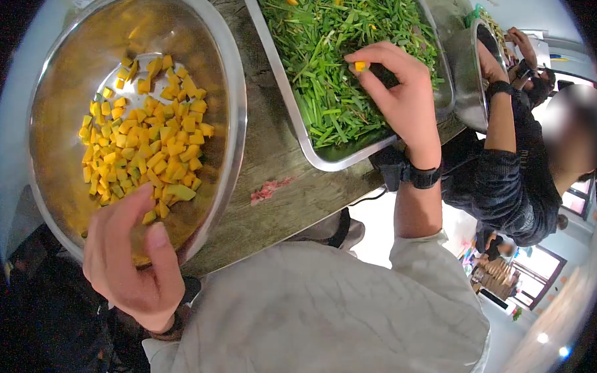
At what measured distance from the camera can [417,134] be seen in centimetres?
20.6

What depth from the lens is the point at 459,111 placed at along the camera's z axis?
0.304 meters

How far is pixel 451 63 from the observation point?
0.830ft

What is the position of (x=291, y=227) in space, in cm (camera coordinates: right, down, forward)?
(-1.0, 6.1, 29.8)

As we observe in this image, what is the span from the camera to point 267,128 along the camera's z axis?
24.8cm

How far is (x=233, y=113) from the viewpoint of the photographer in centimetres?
13.3

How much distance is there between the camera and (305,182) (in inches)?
11.21

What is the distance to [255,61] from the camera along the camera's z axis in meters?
0.219

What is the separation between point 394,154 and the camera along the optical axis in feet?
0.844

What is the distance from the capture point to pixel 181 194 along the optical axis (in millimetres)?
197
